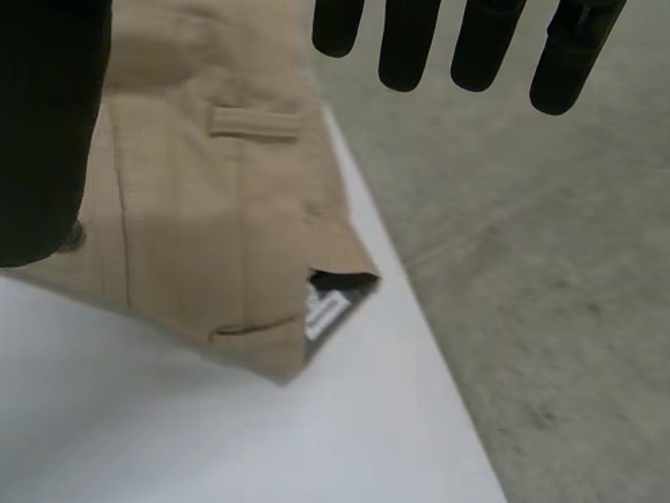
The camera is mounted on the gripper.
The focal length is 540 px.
<question>Of the point at (x=270, y=467) and the point at (x=318, y=375), which has the smaller depth?</question>
<answer>The point at (x=270, y=467)</answer>
<question>Of the point at (x=171, y=363) and the point at (x=478, y=386), which has the smaller depth?</question>
<answer>The point at (x=171, y=363)</answer>
<question>Of the point at (x=123, y=379) and the point at (x=293, y=415), which has the smaller depth?</question>
<answer>The point at (x=123, y=379)</answer>
<question>The point at (x=650, y=414) — depth?</question>
<answer>Approx. 499 millimetres</answer>
<question>Give me the direct distance from the point at (x=270, y=467) to the point at (x=650, y=414).</question>
<answer>Approx. 381 millimetres</answer>
<question>Q: distance between the point at (x=123, y=379) and the point at (x=318, y=375)?</question>
<answer>Approx. 163 millimetres</answer>
